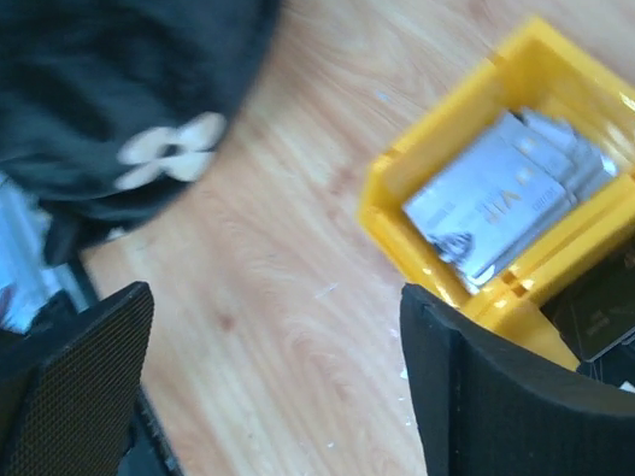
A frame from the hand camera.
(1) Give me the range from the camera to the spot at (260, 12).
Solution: Approximately 47.2 cm
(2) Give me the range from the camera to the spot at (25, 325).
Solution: Approximately 59.6 cm
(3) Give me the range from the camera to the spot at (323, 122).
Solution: Approximately 47.1 cm
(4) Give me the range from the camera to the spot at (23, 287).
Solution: Approximately 58.8 cm
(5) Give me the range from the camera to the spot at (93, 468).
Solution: Approximately 10.5 cm
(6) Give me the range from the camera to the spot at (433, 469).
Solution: Approximately 11.6 cm
